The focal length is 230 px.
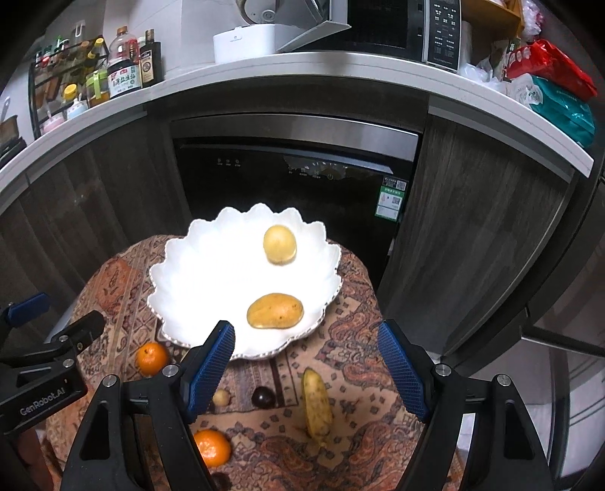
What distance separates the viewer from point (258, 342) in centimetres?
29.0

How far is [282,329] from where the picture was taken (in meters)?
0.30

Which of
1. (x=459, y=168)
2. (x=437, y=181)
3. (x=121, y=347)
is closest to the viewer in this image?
(x=121, y=347)

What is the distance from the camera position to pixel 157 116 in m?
0.45

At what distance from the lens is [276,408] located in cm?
23.7

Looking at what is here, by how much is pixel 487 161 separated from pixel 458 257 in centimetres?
21.3

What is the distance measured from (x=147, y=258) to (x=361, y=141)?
477 millimetres

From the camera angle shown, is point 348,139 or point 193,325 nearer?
point 193,325

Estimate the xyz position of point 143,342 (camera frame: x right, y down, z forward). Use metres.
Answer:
(-0.254, 0.129, 0.284)

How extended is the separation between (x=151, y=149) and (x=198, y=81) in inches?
10.58

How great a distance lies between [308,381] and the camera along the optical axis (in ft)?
0.79

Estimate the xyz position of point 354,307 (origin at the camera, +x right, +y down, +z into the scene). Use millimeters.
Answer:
(74, 71, 341)

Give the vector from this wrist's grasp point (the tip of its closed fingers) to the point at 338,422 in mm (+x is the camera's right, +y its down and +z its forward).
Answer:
(37, 153, 93)

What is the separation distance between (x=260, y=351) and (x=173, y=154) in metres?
0.58

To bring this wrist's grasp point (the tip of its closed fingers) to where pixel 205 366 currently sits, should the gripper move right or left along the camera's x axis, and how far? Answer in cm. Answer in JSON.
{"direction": "left", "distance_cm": 3.9}

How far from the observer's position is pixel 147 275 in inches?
14.91

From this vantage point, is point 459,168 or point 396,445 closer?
point 396,445

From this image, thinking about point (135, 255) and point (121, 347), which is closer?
point (121, 347)

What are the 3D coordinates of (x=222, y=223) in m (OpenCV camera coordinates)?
(-0.152, -0.066, 0.404)

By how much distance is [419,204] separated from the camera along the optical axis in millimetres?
384

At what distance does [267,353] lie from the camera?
0.22 m

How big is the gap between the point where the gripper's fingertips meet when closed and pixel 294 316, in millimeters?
167

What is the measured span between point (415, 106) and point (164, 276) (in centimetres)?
47.2

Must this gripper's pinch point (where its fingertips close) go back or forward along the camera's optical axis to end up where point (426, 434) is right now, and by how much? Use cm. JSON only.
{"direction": "back", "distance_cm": 8.4}

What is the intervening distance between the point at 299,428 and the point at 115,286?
1.391ft

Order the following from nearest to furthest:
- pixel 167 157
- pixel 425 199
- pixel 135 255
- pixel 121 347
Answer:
pixel 121 347, pixel 425 199, pixel 135 255, pixel 167 157

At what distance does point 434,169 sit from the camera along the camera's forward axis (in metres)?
0.33
